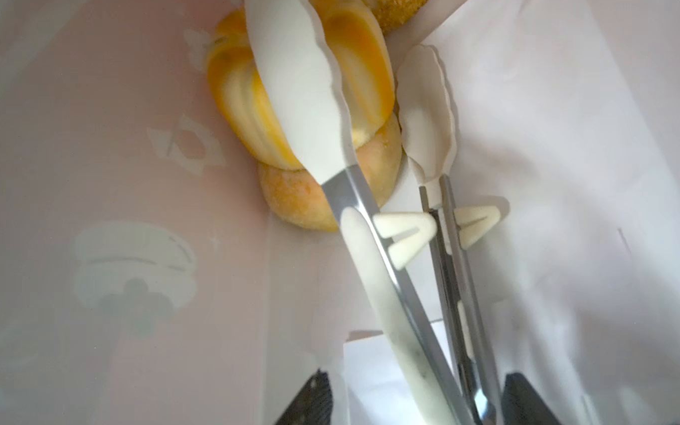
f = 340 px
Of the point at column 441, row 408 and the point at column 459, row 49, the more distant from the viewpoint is the point at column 459, row 49.
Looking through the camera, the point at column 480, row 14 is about 16 cm away.
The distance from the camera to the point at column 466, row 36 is 16 cm.
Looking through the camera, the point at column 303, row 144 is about 11 cm away.
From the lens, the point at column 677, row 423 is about 11 cm away.
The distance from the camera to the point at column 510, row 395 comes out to 7 cm.
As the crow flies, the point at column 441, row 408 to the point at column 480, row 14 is 17 cm.
